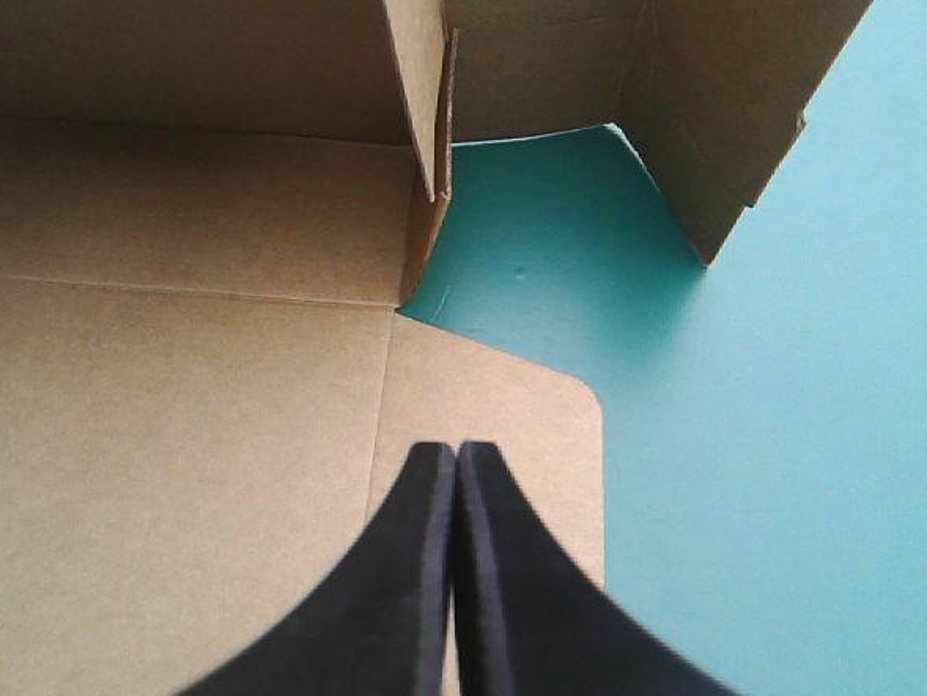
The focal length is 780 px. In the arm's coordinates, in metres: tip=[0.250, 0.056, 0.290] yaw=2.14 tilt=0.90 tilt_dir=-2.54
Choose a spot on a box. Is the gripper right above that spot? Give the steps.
Box: at (197, 144)
Spot straight below the gripper: (462, 651)
Offset right in the picture: about -0.138 m
Offset up in the picture: about 0.238 m
Picture right, in the arm's axes = (cos(yaw), sin(yaw)) = (cos(2.14), sin(2.14)) = (-0.539, 0.842)
Picture up, in the arm's axes = (-sin(yaw), cos(yaw)) = (-0.842, -0.539)
Move = offset right * picture right + offset up * picture up = -0.138 * (-0.539, 0.842) + 0.238 * (-0.842, -0.539) = (-0.126, -0.244) m
Target = tip + move = (0.250, 0.056) + (-0.126, -0.244) = (0.124, -0.188) m
Distance to move = sqrt((-0.126)^2 + (-0.244)^2) = 0.275 m
Lined up (within 0.02 m)? 0.275 >= 0.02, so no
